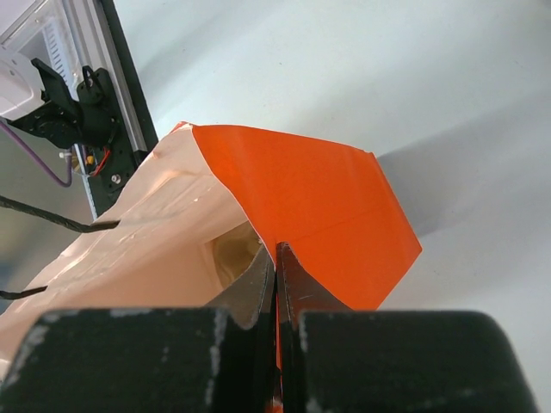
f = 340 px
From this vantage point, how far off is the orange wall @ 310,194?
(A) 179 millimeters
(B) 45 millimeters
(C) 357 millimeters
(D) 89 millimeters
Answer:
A
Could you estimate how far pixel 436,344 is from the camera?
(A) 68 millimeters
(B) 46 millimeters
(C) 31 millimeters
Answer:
C
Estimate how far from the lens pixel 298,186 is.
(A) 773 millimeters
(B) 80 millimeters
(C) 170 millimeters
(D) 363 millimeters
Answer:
C
